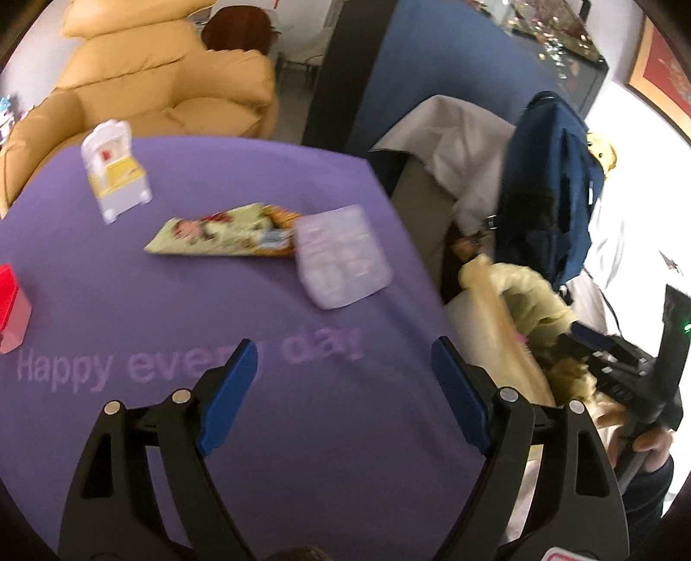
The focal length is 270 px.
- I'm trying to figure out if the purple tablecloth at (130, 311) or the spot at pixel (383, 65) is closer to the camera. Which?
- The purple tablecloth at (130, 311)
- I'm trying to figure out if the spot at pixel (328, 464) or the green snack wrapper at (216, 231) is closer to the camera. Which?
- The spot at pixel (328, 464)
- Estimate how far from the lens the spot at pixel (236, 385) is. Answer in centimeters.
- ~8.5cm
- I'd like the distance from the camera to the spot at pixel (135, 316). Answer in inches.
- ~5.6in
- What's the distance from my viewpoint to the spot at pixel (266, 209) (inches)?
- ~8.0in
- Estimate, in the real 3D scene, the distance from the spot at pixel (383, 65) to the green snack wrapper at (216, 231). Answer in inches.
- ~20.1in
